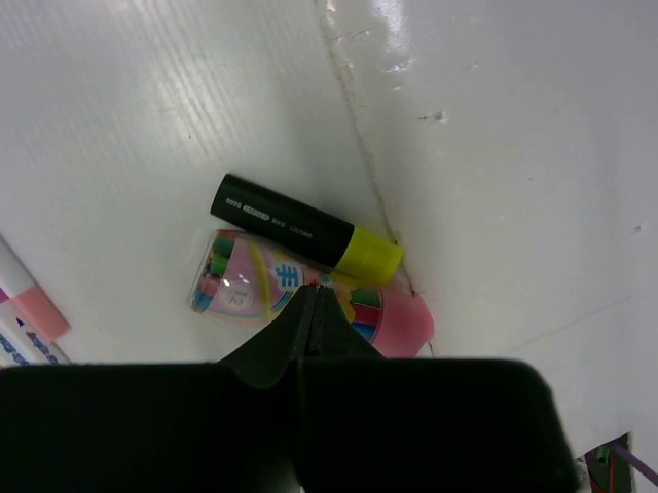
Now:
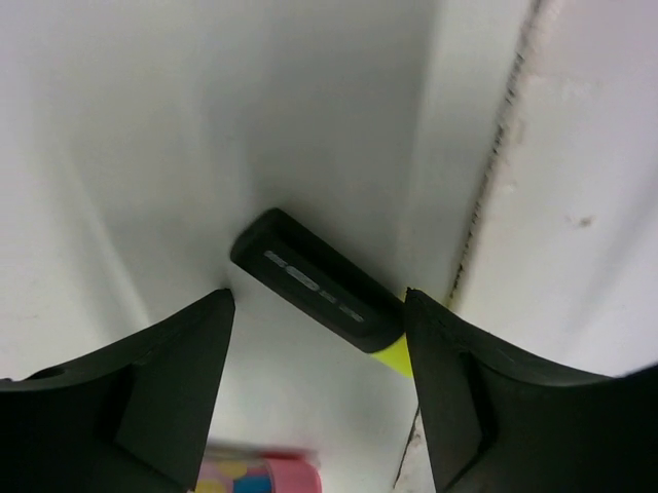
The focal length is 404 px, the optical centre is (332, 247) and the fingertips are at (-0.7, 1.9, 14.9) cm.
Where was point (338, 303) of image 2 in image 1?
[288, 226]
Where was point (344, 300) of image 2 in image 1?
[294, 223]
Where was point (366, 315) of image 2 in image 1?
[313, 231]
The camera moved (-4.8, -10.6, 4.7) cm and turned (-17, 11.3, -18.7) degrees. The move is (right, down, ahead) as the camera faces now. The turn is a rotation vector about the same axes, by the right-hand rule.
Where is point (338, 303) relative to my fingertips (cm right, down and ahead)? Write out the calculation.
Match in image 1: (288, 226)
Lens distortion: small
Without the rotation = (288, 226) rotated by (17, -11.3, 18.7) degrees = (231, 69)
Disparity in y = 69 - 303 = -234 px
Pixels from centre = 69 - 247 = -178 px
Depth = (focal length * move down - pixels from centre * move ahead) / disparity = (404 * (-10.6) - (-178) * 4.7) / (-234) = (-4282.4 - (-836.6)) / (-234) = -3445.8 / (-234) = 14.7 cm
Right of the camera = (x - centre x) * depth / focal length = (338 - 332) * 14.7 / 404 = 0.2 cm
Down from the camera = (y - centre y) * depth / focal length = (303 - 247) * 14.7 / 404 = 2.0 cm
Offset = (right, down, depth) - fingertips = (0.2, 2.0, 14.7) - (-0.7, 1.9, 14.9) = (0.9, 0.1, -0.2) cm
Between the fingers? yes
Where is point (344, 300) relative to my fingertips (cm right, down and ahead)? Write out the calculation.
Match in image 1: (294, 223)
Lens distortion: small
Without the rotation = (294, 223) rotated by (17, -11.3, 18.7) degrees = (238, 69)
Disparity in y = 69 - 300 = -231 px
Pixels from centre = 69 - 247 = -178 px
Depth = (focal length * move down - pixels from centre * move ahead) / disparity = (404 * (-10.6) - (-178) * 4.7) / (-231) = (-4282.4 - (-836.6)) / (-231) = -3445.8 / (-231) = 14.9 cm
Right of the camera = (x - centre x) * depth / focal length = (344 - 332) * 14.9 / 404 = 0.4 cm
Down from the camera = (y - centre y) * depth / focal length = (300 - 247) * 14.9 / 404 = 2.0 cm
Offset = (right, down, depth) - fingertips = (0.4, 2.0, 14.9) - (-0.7, 1.9, 14.9) = (1.1, 0.1, 0.0) cm
Between the fingers? yes
